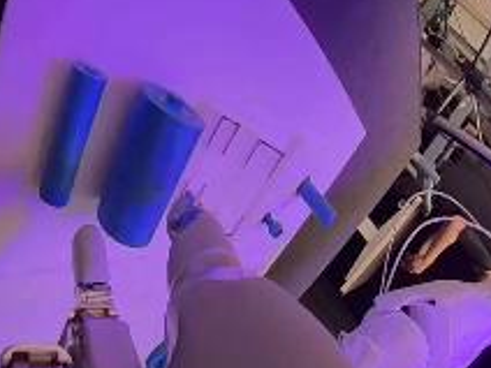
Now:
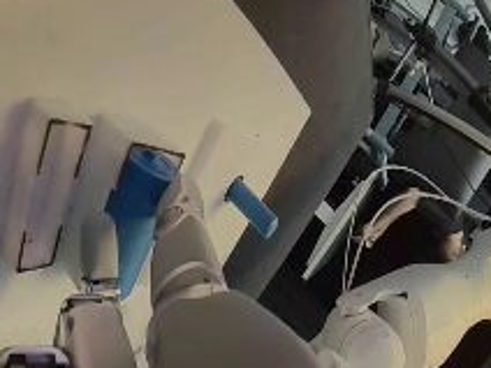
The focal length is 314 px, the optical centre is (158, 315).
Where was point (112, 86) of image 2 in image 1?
[246, 97]
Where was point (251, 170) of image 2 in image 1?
[316, 172]
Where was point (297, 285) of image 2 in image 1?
[333, 297]
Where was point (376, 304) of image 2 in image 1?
[407, 306]
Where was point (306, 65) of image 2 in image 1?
[366, 96]
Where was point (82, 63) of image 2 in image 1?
[234, 80]
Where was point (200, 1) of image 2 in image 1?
[303, 48]
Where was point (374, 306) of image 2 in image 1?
[405, 308]
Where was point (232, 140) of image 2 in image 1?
[307, 147]
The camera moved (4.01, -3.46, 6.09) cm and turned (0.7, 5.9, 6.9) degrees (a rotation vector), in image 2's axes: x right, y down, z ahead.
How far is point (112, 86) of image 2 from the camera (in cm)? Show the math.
Match in image 1: (246, 97)
Lens distortion: too large to triangulate
Depth ≈ 11.0 cm
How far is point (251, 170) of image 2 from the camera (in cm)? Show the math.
Match in image 1: (316, 172)
Lens distortion: too large to triangulate
Depth ≈ 24.5 cm
